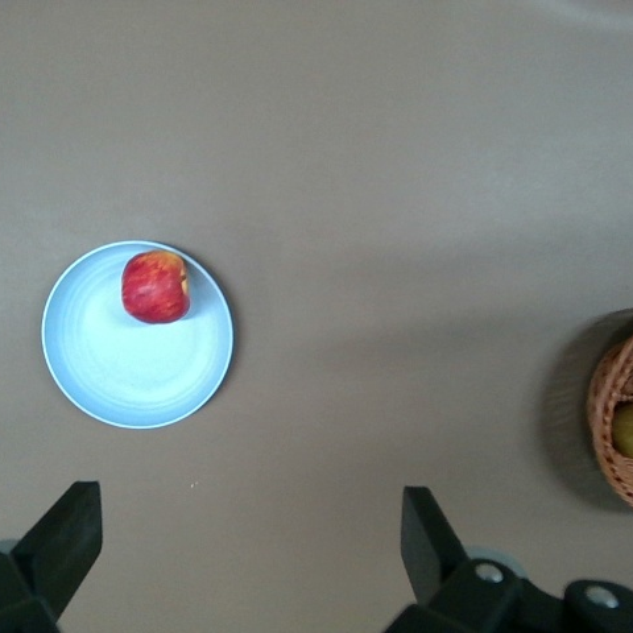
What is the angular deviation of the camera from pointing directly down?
9 deg.

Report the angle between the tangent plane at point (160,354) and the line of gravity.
89 deg.

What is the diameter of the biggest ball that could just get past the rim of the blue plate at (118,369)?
19 cm.

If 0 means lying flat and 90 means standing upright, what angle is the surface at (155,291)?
8 deg.

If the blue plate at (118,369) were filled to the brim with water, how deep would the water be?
2 cm.

